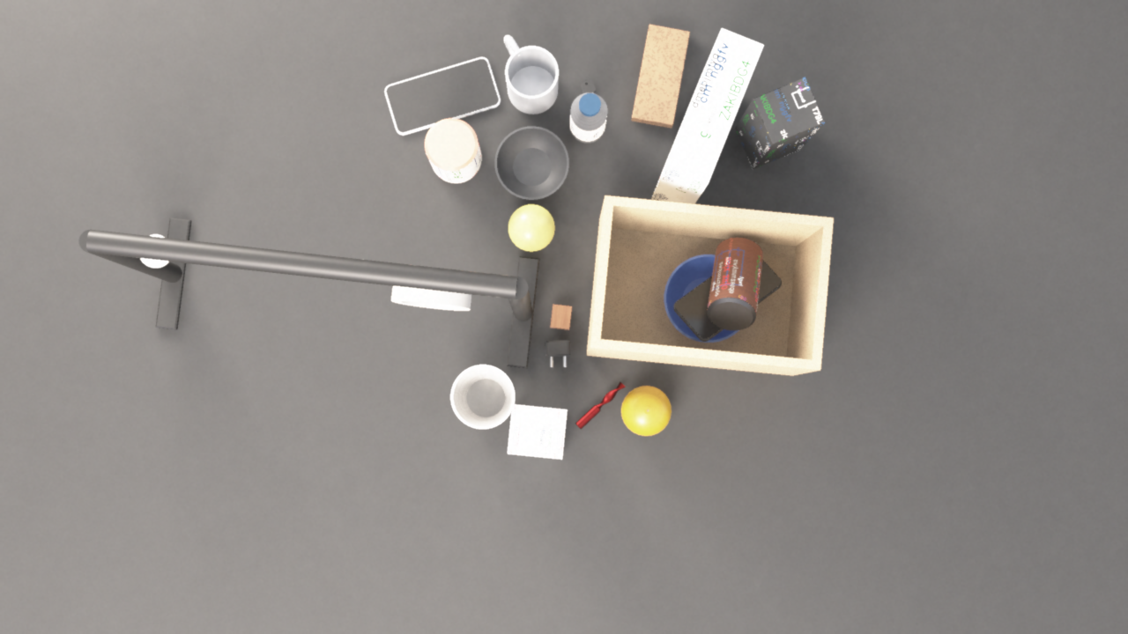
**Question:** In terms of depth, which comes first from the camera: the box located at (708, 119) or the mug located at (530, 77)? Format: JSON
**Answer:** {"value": "box"}

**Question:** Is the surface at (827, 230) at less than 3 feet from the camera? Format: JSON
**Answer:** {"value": false}

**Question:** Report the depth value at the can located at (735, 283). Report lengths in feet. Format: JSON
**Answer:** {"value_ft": 6.4}

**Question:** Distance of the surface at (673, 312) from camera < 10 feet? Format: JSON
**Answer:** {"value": true}

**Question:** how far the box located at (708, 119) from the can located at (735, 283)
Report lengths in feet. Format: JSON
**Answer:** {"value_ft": 0.8}

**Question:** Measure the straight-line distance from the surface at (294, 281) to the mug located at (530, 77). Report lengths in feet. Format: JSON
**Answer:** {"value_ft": 1.5}

